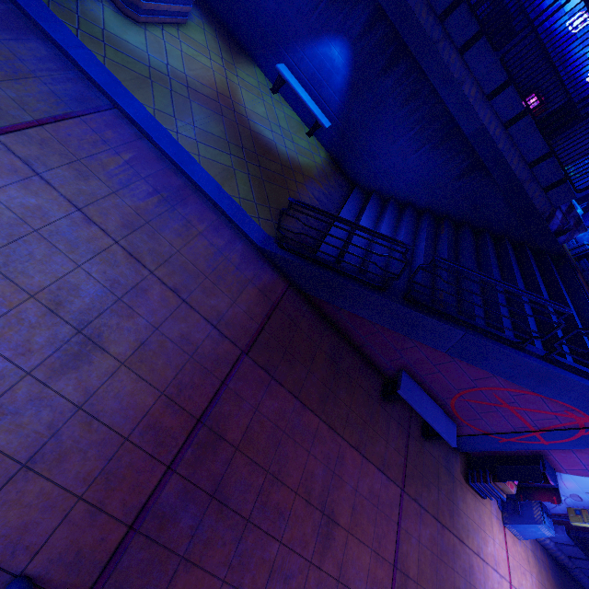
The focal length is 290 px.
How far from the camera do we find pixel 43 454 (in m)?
3.32

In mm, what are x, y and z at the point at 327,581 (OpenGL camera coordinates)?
(536, -4704, -4832)

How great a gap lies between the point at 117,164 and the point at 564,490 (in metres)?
14.3

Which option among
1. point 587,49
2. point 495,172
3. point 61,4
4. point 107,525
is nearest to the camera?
point 107,525

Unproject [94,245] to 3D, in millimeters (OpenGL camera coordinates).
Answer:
(-3088, 760, -4543)

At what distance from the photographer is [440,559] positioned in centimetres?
670

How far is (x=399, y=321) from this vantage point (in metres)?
6.62

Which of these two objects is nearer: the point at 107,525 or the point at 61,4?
the point at 107,525

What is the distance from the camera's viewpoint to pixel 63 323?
391cm

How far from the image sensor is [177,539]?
12.4ft

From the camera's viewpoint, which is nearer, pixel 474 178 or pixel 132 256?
pixel 132 256

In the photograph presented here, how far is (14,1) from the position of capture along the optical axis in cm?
521

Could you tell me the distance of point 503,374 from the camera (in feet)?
21.3

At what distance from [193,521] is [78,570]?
1.26 metres

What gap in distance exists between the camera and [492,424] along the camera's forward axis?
7719mm

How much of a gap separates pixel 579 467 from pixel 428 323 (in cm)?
644

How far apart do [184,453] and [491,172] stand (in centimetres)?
1151

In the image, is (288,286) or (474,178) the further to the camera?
(474,178)

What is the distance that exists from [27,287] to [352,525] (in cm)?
659

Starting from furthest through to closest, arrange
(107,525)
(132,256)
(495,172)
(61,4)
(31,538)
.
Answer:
(495,172), (61,4), (132,256), (107,525), (31,538)

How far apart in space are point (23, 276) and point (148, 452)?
2830mm

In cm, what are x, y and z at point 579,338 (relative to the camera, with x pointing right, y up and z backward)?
(729, -112, -754)

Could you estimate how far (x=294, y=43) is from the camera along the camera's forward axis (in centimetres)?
942
